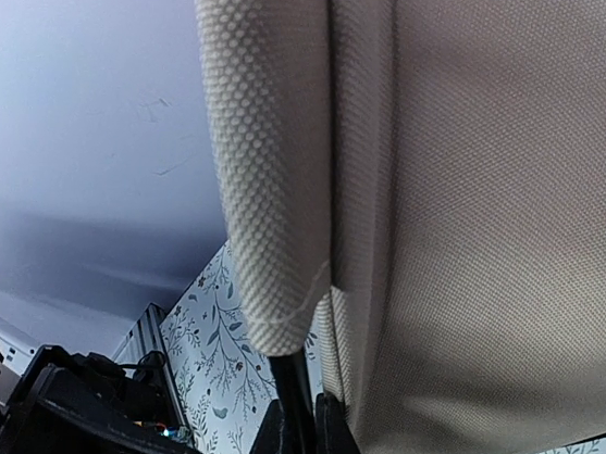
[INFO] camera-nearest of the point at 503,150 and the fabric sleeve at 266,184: the fabric sleeve at 266,184
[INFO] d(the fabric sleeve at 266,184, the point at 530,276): 80 millimeters
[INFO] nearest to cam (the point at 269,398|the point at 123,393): the point at 269,398
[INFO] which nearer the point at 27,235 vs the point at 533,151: the point at 533,151
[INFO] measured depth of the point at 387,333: 95 millimeters
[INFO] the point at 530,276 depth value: 88 millimeters
